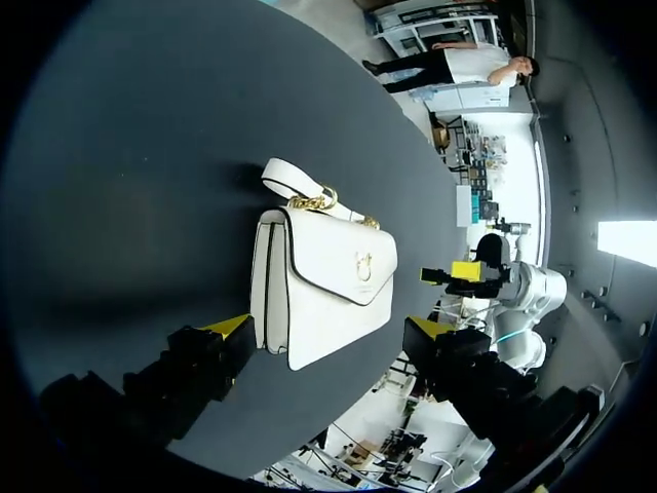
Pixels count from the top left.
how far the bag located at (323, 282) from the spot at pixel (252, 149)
14.0 cm.
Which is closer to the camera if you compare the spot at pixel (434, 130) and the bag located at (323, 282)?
The bag located at (323, 282).
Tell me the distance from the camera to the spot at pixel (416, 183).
54.7 cm.
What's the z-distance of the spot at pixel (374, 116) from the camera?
35.7 cm.
